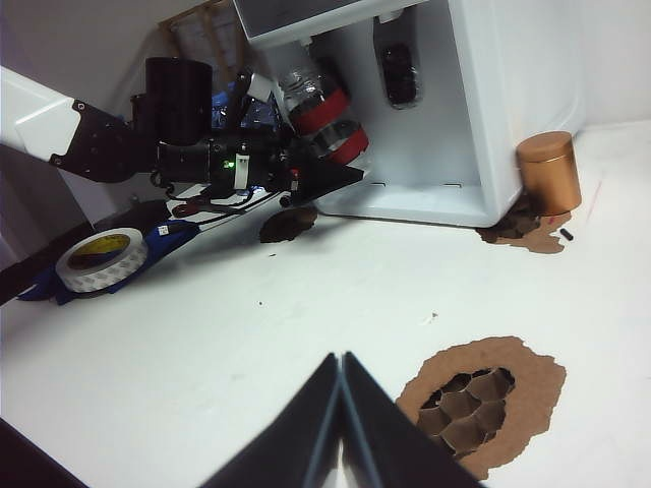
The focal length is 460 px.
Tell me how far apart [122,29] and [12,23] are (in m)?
0.453

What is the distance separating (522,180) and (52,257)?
3938 mm

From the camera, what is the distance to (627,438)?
234 millimetres

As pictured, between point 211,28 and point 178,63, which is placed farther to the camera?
point 211,28

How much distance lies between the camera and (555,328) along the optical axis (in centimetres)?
30.8

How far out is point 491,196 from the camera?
1.379 ft

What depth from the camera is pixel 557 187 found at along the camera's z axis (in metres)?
0.412

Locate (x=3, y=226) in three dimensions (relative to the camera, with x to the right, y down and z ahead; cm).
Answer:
(-257.2, -13.2, 364.1)

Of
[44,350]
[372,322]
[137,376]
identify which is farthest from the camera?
[44,350]

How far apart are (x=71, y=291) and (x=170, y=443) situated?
1.239ft

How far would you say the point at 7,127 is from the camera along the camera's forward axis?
1.243 ft

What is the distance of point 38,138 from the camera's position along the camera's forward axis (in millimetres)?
389

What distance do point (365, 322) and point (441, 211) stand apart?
0.507 ft

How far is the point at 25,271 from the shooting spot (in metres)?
3.497

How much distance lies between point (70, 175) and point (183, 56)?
796 mm

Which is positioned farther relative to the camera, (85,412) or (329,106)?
(329,106)

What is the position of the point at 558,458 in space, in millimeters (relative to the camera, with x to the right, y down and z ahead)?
(116, 110, 237)

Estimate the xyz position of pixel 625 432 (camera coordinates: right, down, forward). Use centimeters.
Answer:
(15.0, 9.7, 23.7)

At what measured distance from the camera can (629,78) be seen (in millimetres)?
518

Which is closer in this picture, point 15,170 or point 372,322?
point 372,322

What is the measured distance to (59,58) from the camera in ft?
6.442

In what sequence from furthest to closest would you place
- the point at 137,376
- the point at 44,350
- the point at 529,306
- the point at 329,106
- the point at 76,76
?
the point at 76,76 > the point at 44,350 > the point at 329,106 > the point at 137,376 > the point at 529,306

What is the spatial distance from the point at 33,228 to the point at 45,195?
283 mm
